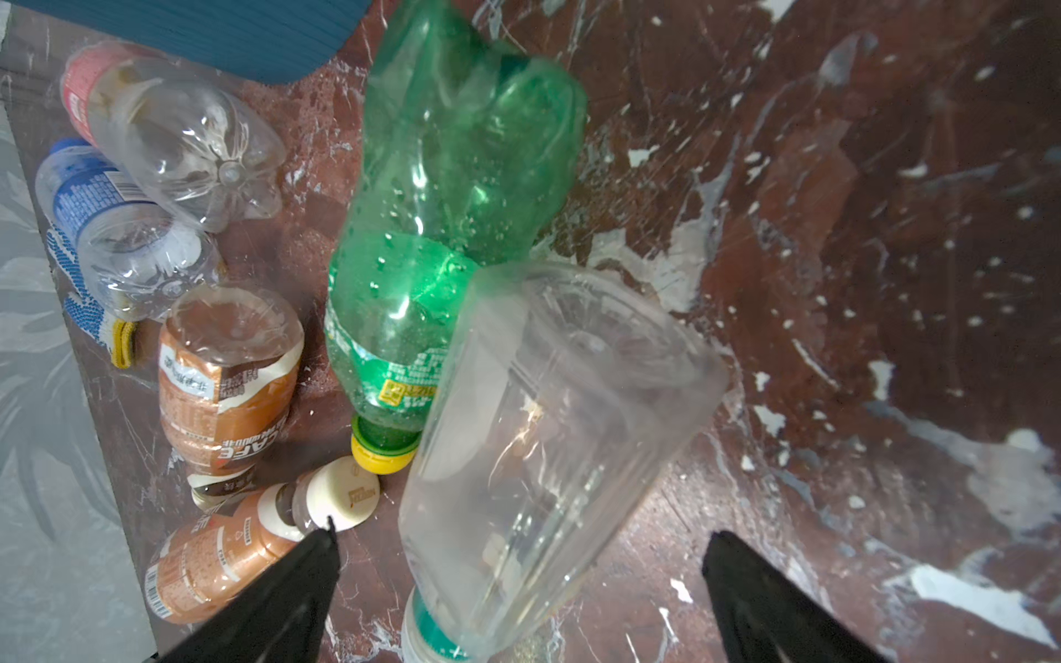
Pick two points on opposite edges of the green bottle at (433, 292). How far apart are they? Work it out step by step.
Real size ≈ 15.1 cm
Endpoints: (393, 471), (490, 44)
Size in pixels = √((490 − 393)² + (471 − 44)²) = 438 px
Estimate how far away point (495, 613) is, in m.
0.10
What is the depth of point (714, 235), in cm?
11.5
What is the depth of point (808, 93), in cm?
10.0
